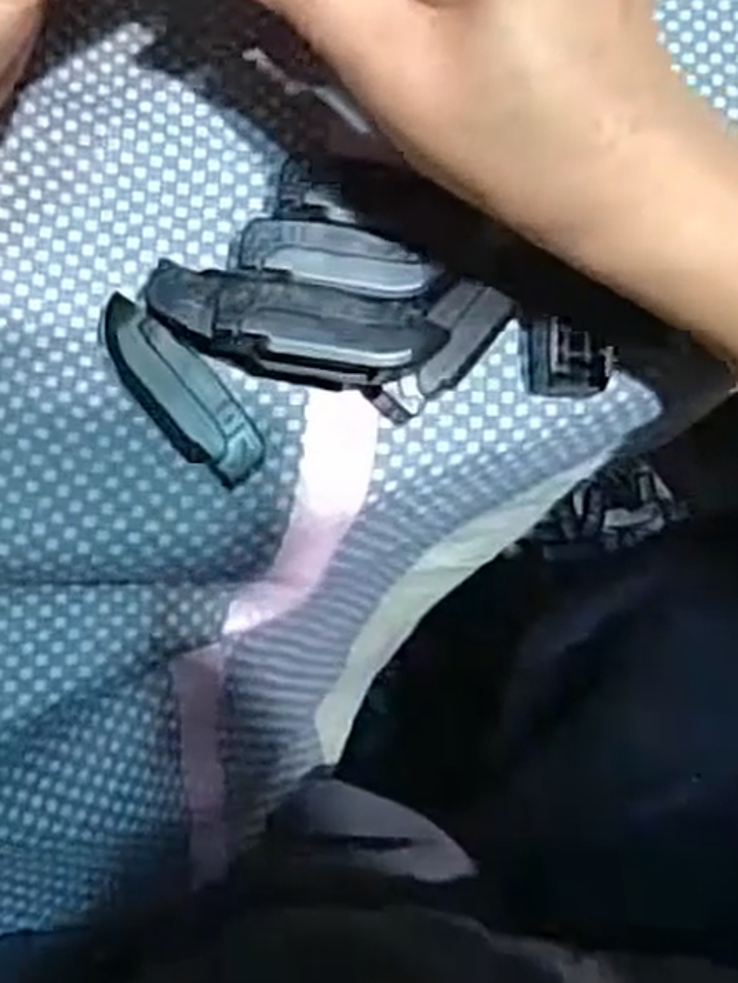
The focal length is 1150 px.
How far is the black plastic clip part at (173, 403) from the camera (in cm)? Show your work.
Opposite edges: (108, 300), (253, 476)
Actual size ~ 5.6 cm
Size in pixels = sqrt((253 - 108)**2 + (476 - 300)**2) = 228 px
Depth = focal length * actual size / size in pixels = 1150 * 5.6 / 228 = 28.2 cm
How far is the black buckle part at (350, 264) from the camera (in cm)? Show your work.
Opposite edges: (241, 235), (438, 278)
Actual size ~ 5.1 cm
Size in pixels = sqrt((438 - 241)**2 + (278 - 235)**2) = 202 px
Depth = focal length * actual size / size in pixels = 1150 * 5.1 / 202 = 29.0 cm
